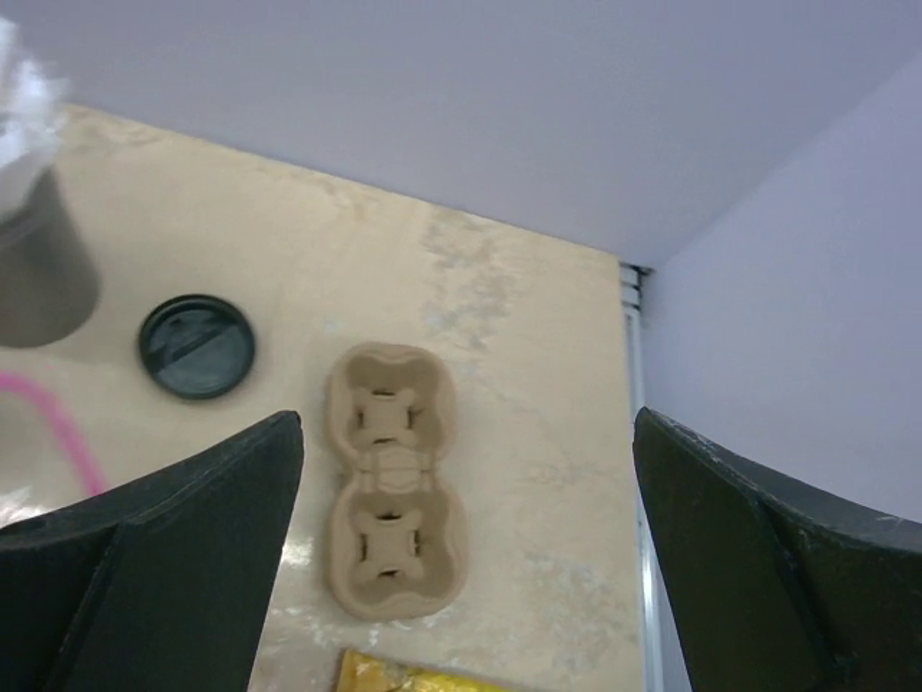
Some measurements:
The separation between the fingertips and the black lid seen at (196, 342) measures 41 cm.
